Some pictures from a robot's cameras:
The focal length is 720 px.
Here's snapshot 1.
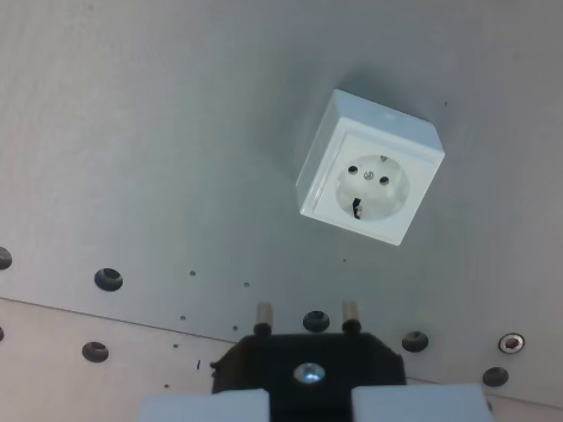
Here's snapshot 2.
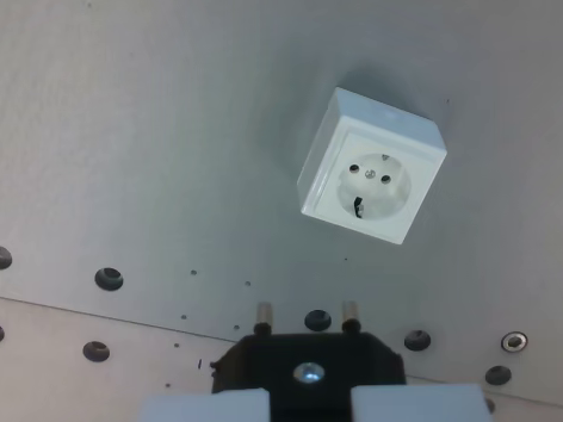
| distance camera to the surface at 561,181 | 43.6 cm. |
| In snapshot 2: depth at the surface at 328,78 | 40.8 cm. |
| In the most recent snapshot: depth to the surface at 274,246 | 45.8 cm. |
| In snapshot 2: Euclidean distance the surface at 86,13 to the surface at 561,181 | 29.3 cm. |
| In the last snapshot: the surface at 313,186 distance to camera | 38.8 cm. |
